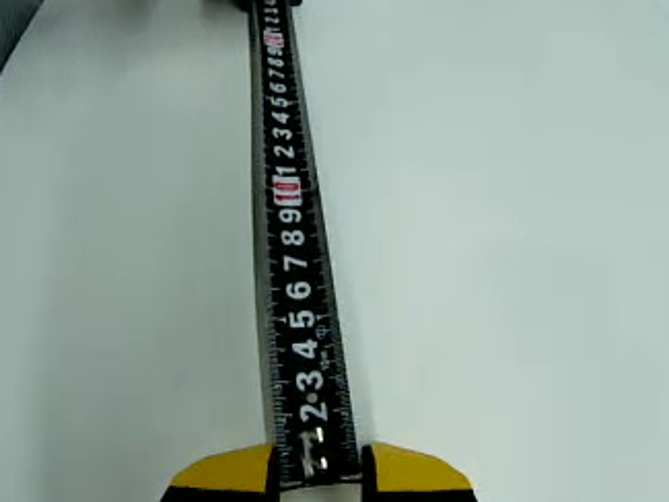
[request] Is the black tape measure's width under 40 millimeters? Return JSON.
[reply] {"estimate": true}
